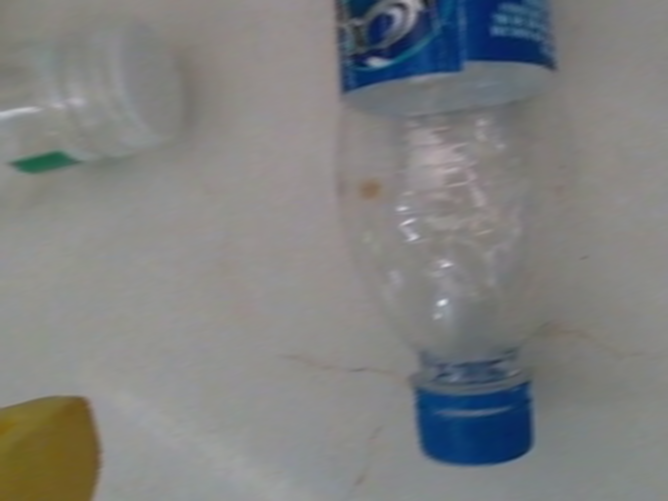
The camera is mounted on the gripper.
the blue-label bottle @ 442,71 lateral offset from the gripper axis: Right: 1.3 cm.
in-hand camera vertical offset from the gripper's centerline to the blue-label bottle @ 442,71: Up: 2.6 cm.
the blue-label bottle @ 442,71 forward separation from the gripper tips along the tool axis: 8.4 cm.
